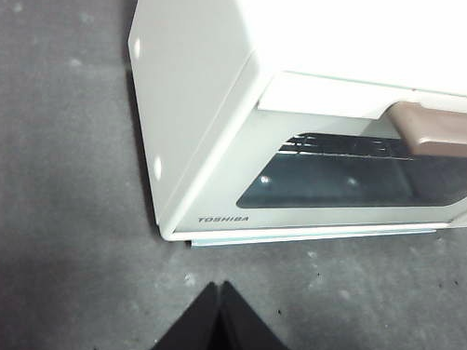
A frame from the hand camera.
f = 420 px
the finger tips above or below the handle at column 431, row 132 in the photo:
below
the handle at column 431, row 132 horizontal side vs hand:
right
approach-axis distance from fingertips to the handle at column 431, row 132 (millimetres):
103
